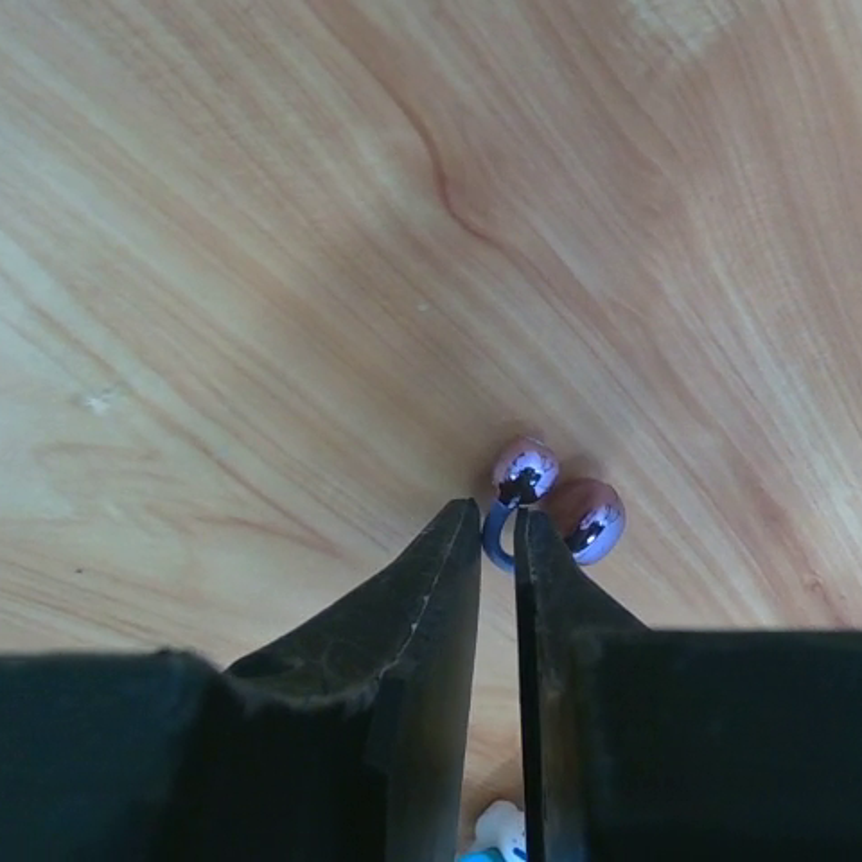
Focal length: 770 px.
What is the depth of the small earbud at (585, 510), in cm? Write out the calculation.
Real size ≈ 1.7 cm
Edges: (569, 483), (610, 551)
Size in the image = √((610 − 569)² + (551 − 483)²) = 79 px
Distance from the camera = focal length × real size ÷ size in the image = 770 × 1.7 ÷ 79 = 16.6 cm
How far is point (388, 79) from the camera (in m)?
0.109
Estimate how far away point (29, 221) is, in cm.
10.3
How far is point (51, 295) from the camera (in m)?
0.108
